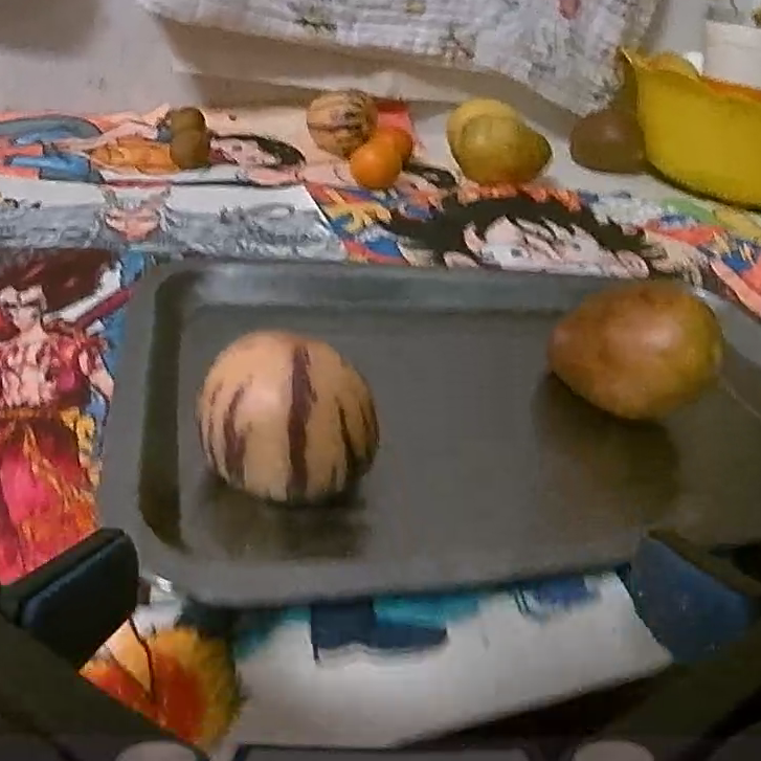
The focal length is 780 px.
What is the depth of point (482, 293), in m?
0.370
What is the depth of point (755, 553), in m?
0.217
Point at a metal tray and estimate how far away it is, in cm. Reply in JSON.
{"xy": [496, 474], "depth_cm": 25.6}
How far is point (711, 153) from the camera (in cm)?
58.2
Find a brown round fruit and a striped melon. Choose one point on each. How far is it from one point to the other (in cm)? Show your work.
Brown round fruit: at (642, 347), depth: about 26.4 cm
Striped melon: at (287, 418), depth: about 20.5 cm
Gap across the image: about 11.8 cm
Depth gap = 26.4 - 20.5 = 5.9 cm
Total distance = sqrt(gap across the image^2 + depth gap^2) = sqrt(11.8^2 + 5.9^2) = 13.2 cm
